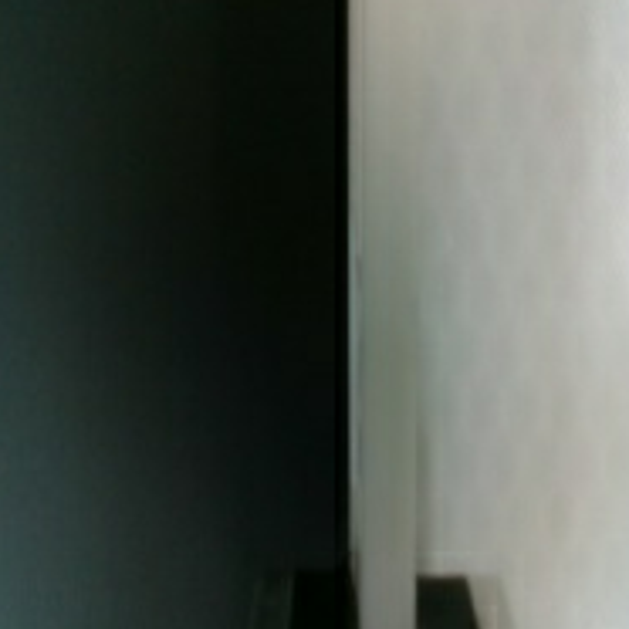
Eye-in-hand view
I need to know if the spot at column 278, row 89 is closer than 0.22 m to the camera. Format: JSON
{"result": true}
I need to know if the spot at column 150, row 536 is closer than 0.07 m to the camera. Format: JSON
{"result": false}
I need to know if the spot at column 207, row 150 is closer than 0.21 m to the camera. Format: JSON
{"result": true}
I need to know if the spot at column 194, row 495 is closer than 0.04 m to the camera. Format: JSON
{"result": false}
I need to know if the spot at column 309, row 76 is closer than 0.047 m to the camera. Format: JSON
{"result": false}
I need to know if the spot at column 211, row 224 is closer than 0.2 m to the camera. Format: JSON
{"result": true}
